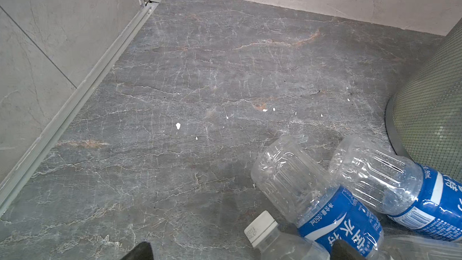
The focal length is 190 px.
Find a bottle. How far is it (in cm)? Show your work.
Position in the image: (424, 200)
Edge pixels: (407, 227), (435, 170)
Size in pixels = √((435 − 407)² + (227 − 170)²) = 64 px
Physical size ≈ 6.0 cm
Depth = focal length × physical size / size in pixels = 190 × 6.0 / 64 = 17.8 cm
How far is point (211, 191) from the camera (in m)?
0.233
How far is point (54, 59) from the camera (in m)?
0.307
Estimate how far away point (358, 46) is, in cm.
36.5
